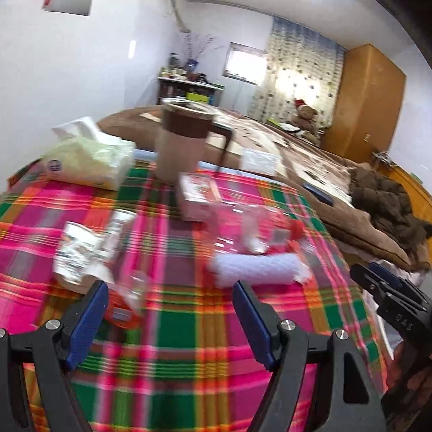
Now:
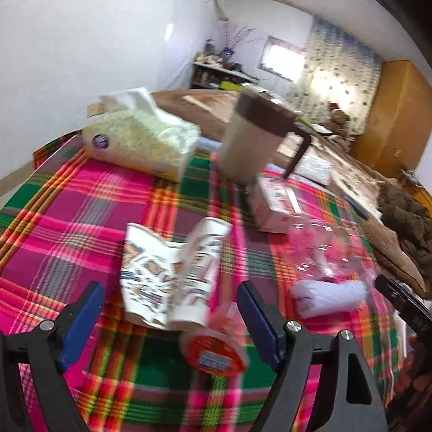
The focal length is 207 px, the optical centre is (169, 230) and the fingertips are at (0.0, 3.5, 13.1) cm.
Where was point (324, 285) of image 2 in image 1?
[245, 259]
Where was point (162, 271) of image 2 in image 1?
[89, 252]
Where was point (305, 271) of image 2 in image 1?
[223, 248]
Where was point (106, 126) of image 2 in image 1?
[57, 153]
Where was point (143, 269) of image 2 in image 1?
[74, 250]
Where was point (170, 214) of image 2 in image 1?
[105, 215]
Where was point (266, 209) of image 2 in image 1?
[184, 201]
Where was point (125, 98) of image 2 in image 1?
[72, 128]
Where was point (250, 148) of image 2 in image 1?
[176, 154]
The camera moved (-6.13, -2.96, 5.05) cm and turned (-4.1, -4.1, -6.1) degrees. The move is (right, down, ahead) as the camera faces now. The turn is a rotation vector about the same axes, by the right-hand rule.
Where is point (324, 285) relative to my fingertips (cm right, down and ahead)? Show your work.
In image 1: (245, 259)
Lens distortion: too large to triangulate
Depth ~ 14.0 cm
Right of the camera ~ 13.7 cm
Down from the camera ~ 4.8 cm
Offset = (right, down, depth) - fingertips = (13.7, 4.8, 14.0) - (0.0, 3.5, 13.1) = (13.7, 1.3, 0.9) cm
Between the fingers? no
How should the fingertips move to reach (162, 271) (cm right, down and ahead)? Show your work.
In image 1: (89, 252)
Lens distortion: too large to triangulate
Depth ~ 14.5 cm
Right of the camera = (x - centre x) * depth / focal length = (162 - 169) * 14.5 / 207 = -0.5 cm
Down from the camera = (y - centre y) * depth / focal length = (271 - 230) * 14.5 / 207 = 2.9 cm
Offset = (right, down, depth) - fingertips = (-0.5, 2.9, 14.5) - (0.0, 3.5, 13.1) = (-0.5, -0.6, 1.4) cm
Between the fingers? no
